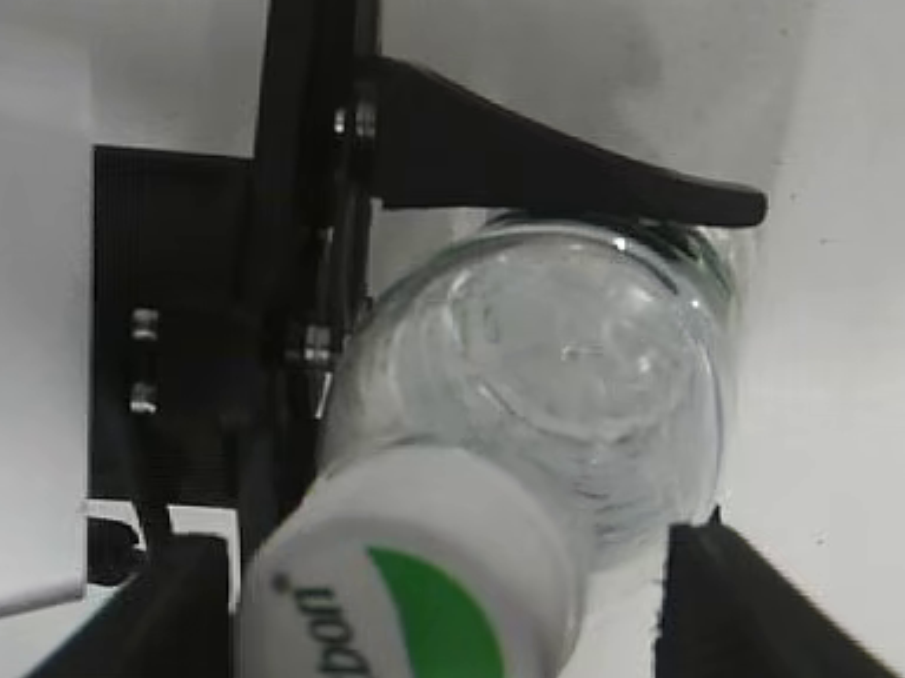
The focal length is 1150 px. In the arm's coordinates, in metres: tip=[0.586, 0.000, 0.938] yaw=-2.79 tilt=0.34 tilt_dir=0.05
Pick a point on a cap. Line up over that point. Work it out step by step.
Cap: pixel (408, 657)
Going straight down, the gripper lands at: (447, 612)
Error right in the picture ≈ 0.002 m
Error up in the picture ≈ 0.006 m, after correcting for the viewing angle (in raw pixels, the point is below the landing spot)
Picture right, in the arm's axes = (cos(yaw), sin(yaw)) = (cos(-2.79), sin(-2.79)) = (-0.939, -0.344)
Picture up, in the arm's axes = (-sin(yaw), cos(yaw)) = (0.344, -0.939)
Move = error right × picture right + error up × picture up = 0.002 × (-0.939, -0.344) + 0.006 × (0.344, -0.939) = (0.000, -0.006) m
Goal = tip + move = (0.586, 0.000) + (0.000, -0.006) = (0.586, -0.006) m
Distance to move = √(0.000² + (-0.006)²) = 0.006 m
Lined up already (within 0.02 m)? 0.006 < 0.02, so yes
